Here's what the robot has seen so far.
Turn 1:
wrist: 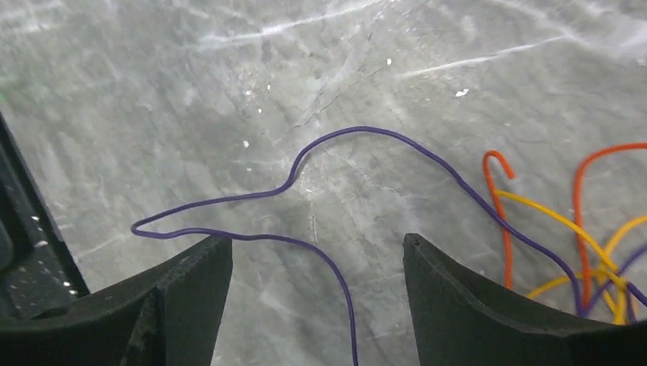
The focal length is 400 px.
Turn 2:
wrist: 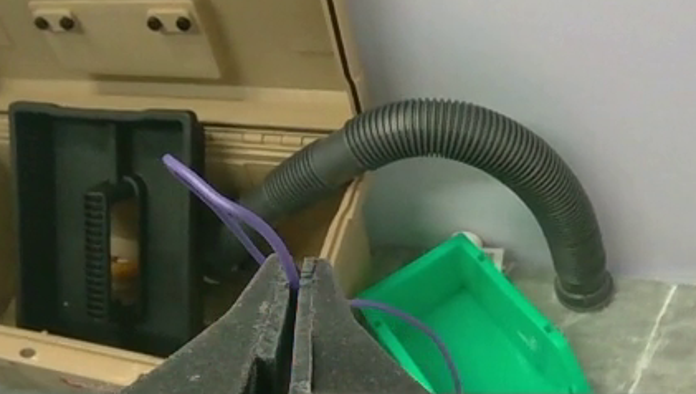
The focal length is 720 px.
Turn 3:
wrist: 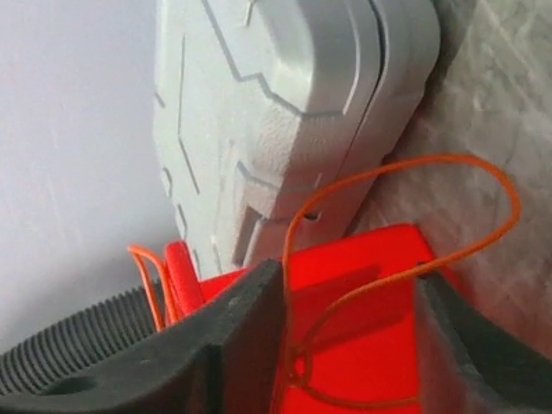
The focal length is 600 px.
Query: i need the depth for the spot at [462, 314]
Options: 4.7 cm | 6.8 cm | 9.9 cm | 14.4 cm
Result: 9.9 cm
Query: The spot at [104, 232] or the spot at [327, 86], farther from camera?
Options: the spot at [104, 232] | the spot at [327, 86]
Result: the spot at [104, 232]
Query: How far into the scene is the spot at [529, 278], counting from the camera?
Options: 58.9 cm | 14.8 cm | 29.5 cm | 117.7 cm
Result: 14.8 cm
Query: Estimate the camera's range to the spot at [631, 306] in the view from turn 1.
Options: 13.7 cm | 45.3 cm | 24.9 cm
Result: 13.7 cm
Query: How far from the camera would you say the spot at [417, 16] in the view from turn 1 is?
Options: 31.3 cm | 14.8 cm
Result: 14.8 cm
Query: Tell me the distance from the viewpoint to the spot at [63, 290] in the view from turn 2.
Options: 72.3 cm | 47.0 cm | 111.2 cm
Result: 72.3 cm
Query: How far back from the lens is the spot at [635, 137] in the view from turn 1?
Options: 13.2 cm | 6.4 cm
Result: 13.2 cm
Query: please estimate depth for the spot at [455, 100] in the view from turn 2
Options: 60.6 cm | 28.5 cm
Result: 60.6 cm
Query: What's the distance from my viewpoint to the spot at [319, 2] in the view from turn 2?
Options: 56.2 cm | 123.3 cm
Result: 56.2 cm
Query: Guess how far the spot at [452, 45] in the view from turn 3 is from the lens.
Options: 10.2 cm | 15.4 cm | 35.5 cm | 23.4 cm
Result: 15.4 cm
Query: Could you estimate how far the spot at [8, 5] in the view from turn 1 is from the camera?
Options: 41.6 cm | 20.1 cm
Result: 20.1 cm
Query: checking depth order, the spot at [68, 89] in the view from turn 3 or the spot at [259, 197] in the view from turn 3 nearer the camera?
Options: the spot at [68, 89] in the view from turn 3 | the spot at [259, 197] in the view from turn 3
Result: the spot at [259, 197] in the view from turn 3
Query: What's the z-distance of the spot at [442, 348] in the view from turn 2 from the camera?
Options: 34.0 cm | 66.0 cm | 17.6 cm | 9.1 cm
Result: 66.0 cm
